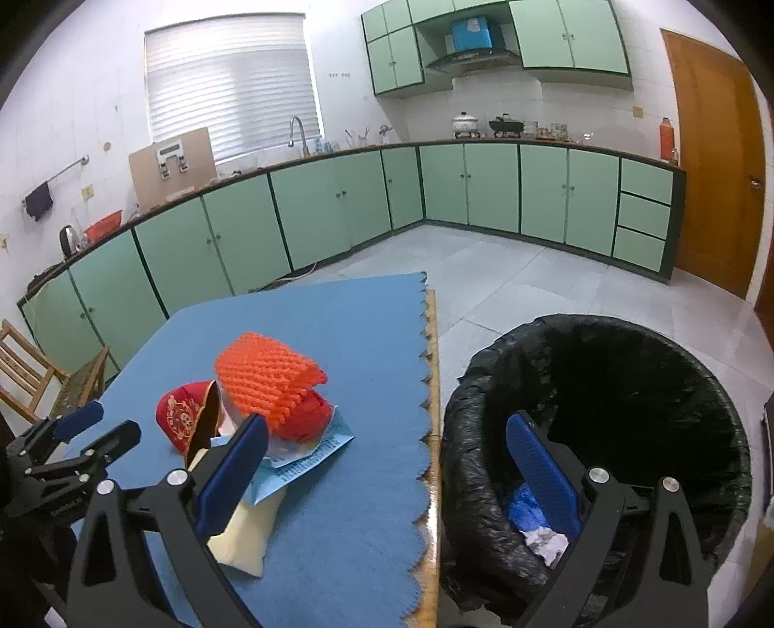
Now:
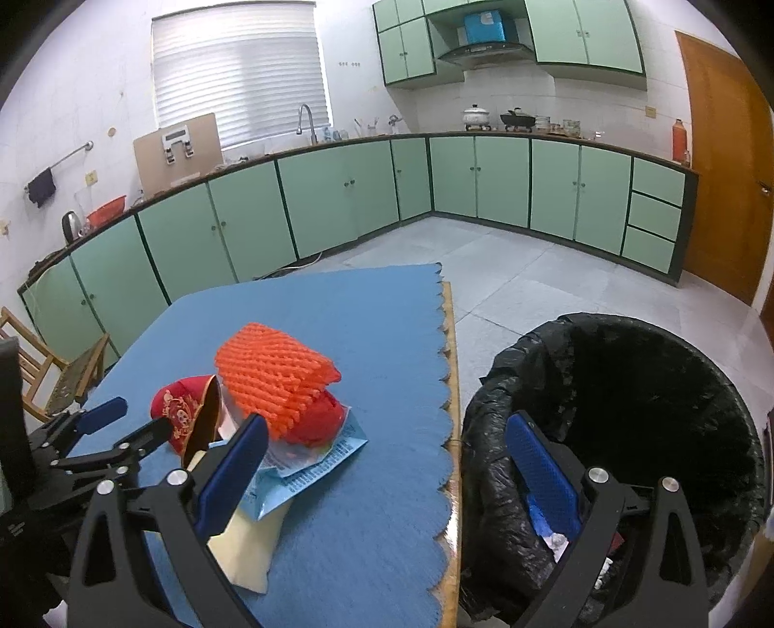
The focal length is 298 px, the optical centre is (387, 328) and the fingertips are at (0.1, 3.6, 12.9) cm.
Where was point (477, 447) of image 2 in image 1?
[452, 440]
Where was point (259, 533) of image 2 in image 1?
[256, 519]
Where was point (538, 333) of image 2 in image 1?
[513, 334]
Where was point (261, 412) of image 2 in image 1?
[258, 410]
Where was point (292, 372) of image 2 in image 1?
[283, 374]
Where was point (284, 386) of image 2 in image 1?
[276, 386]
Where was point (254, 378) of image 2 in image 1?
[250, 381]
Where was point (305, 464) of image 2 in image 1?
[296, 457]
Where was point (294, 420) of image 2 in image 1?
[285, 416]
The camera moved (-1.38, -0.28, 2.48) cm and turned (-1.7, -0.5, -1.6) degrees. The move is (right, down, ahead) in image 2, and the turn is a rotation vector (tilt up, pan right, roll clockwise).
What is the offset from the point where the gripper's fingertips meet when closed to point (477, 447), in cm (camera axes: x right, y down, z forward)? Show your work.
In image 1: (452, 440)
Lens distortion: too large to triangulate
Estimated depth ≈ 19.5 cm
Right of the camera ≈ 6.4 cm
Down from the camera ≈ 8.5 cm
From the fingertips = (right, down, depth) - fingertips = (6.4, 8.5, 19.5) - (0.1, 3.6, 12.9) = (6.3, 4.9, 6.6) cm
Would closing now pinch that exact spot? no
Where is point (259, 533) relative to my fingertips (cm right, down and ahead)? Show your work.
In image 1: (256, 519)
Lens distortion: too large to triangulate
Estimated depth ≈ 14.7 cm
Right of the camera ≈ -8.4 cm
Down from the camera ≈ 13.4 cm
From the fingertips = (right, down, depth) - fingertips = (-8.4, 13.4, 14.7) - (0.1, 3.6, 12.9) = (-8.5, 9.8, 1.8) cm
Would closing now pinch that exact spot? no
